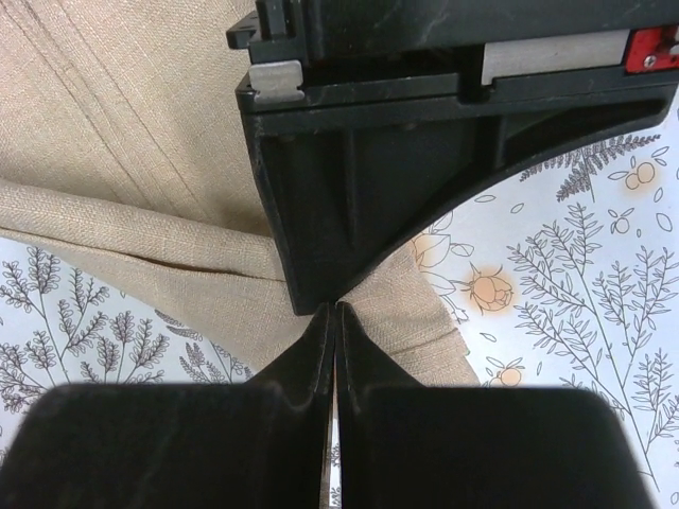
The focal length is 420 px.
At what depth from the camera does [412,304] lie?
0.152m

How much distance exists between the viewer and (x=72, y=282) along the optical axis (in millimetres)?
188

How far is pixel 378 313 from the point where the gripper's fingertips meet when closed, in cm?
1.5

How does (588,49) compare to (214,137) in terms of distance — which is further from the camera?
(214,137)

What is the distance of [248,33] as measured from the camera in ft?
0.271

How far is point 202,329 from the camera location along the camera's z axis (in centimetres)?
17.1

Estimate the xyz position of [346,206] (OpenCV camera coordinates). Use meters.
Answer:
(0.002, -0.015, 0.119)

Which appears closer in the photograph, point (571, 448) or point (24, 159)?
point (571, 448)

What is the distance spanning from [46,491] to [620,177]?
0.704ft

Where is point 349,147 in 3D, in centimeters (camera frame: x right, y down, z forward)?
(0.2, -2.8, 10.7)

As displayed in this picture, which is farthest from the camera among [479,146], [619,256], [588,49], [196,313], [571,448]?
[619,256]

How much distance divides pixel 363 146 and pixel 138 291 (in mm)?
116

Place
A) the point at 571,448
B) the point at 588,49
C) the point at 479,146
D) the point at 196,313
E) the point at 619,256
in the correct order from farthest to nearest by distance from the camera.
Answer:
the point at 619,256 > the point at 196,313 > the point at 479,146 > the point at 588,49 > the point at 571,448

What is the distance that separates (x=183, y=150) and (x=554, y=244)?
0.551 ft

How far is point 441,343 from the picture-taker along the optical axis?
0.155 meters

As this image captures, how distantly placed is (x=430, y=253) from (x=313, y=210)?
83mm

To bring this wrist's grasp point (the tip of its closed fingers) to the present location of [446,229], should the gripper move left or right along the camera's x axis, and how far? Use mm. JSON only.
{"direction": "right", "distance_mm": 48}

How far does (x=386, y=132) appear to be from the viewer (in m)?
0.105

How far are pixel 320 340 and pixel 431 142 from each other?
2.28 inches

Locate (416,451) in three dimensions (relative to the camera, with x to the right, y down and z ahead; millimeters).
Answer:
(6, 14, 31)

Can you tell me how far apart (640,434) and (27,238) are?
0.291 metres

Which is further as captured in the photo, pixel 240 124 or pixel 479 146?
pixel 240 124

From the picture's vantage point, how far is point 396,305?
15.1 centimetres

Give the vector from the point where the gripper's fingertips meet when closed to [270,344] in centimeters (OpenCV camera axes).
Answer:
(-2.6, 1.4, 1.5)

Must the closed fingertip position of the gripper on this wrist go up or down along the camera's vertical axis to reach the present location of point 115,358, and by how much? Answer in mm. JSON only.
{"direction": "down", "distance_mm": 28}

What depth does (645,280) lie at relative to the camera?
190 mm

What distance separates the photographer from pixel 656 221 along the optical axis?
18.4cm
